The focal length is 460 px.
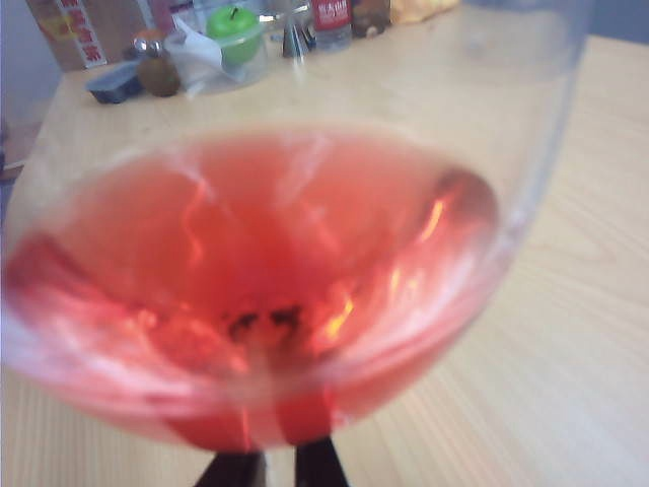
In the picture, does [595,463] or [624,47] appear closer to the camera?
[595,463]

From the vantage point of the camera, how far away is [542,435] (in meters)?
0.215

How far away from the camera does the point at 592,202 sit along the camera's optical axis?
35.1 centimetres

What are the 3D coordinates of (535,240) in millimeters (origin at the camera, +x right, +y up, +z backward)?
(146, 1, -328)

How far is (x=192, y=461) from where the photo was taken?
9.37 inches

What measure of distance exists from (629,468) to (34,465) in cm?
29.7

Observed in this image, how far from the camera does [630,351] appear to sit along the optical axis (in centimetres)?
24.2

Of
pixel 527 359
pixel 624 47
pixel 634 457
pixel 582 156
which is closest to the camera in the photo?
pixel 634 457

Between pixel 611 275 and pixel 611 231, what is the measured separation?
0.155 ft

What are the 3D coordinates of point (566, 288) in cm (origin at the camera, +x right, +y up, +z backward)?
(14.6, -2.9, -28.6)

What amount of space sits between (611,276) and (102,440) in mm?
316

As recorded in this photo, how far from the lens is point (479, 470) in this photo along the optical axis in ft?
0.683

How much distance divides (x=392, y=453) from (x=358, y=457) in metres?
0.017

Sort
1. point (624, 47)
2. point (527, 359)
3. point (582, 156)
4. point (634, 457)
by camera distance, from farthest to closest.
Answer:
point (624, 47) → point (582, 156) → point (527, 359) → point (634, 457)

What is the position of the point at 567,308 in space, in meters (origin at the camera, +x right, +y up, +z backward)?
(0.140, -0.039, -0.273)

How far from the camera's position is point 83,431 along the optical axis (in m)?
0.266

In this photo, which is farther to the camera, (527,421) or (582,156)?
(582,156)

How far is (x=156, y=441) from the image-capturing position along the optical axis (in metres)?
0.248

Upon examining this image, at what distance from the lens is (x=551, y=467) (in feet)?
0.667

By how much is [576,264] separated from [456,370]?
118mm

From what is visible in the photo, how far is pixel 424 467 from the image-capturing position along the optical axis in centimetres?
21.4

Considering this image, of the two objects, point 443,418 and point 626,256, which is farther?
point 626,256

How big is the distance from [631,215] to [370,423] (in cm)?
24.3
